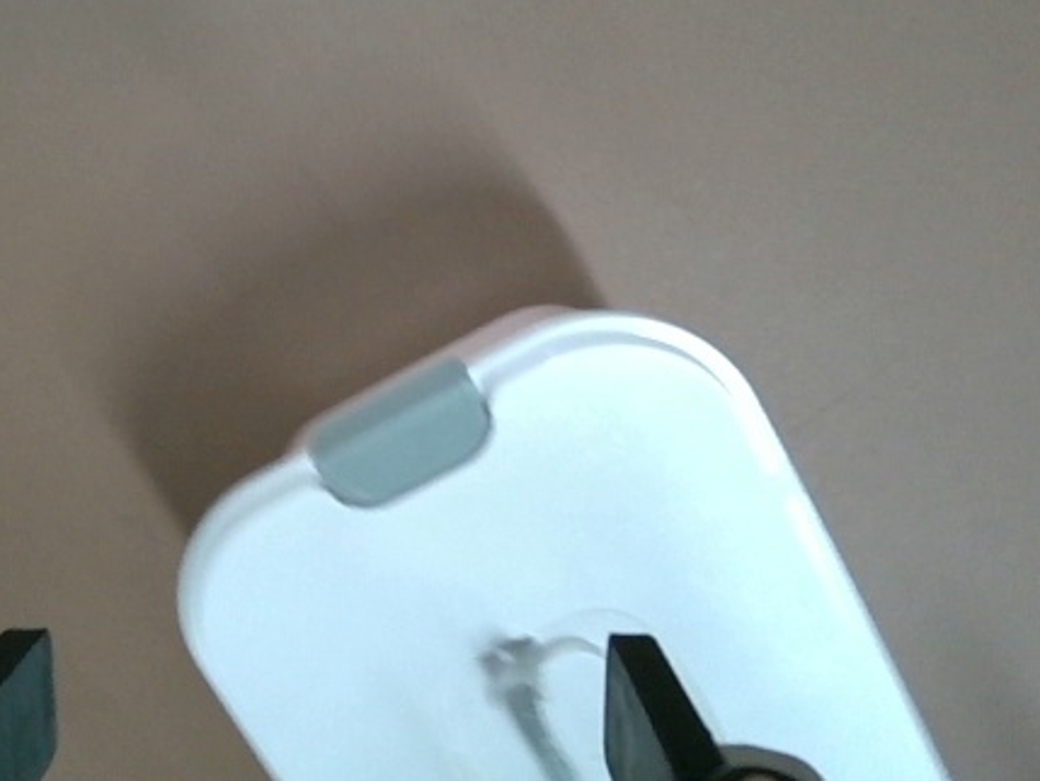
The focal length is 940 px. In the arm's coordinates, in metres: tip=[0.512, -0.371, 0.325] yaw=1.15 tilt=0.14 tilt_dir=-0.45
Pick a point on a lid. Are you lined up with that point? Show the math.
Lid: at (406, 597)
Going straight down, the gripper lands at: (370, 308)
Error right in the picture ≈ 0.015 m
Error up in the picture ≈ -0.082 m
Picture right, in the arm's axes = (cos(yaw), sin(yaw)) = (cos(1.15), sin(1.15)) = (0.408, 0.913)
Picture up, in the arm's axes = (-sin(yaw), cos(yaw)) = (-0.913, 0.408)
Move = error right × picture right + error up × picture up = 0.015 × (0.408, 0.913) + (-0.082) × (-0.913, 0.408) = (0.081, -0.020) m
Target = tip + move = (0.512, -0.371) + (0.081, -0.020) = (0.593, -0.391) m
Length of the move = √(0.081² + (-0.020)²) = 0.083 m
Lined up (within 0.02 m)? 0.083 ≥ 0.02, so no
